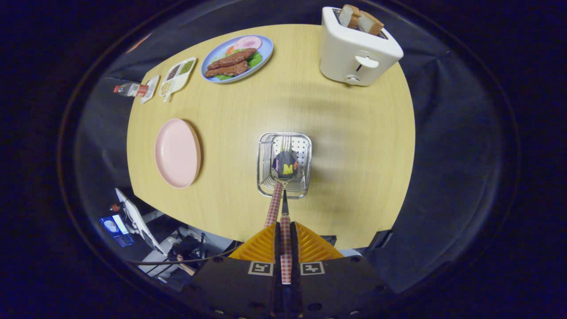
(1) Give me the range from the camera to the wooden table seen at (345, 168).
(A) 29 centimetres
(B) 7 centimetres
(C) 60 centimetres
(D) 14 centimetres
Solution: (A)
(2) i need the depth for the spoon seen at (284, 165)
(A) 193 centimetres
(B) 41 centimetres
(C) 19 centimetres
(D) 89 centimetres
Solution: (C)
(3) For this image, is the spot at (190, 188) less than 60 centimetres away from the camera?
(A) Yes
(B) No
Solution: (A)
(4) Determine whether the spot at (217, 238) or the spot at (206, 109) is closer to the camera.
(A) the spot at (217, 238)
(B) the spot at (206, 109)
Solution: (B)
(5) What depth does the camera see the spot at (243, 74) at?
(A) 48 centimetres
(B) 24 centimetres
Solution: (B)
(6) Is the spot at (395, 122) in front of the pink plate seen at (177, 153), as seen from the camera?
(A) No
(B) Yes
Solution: (B)
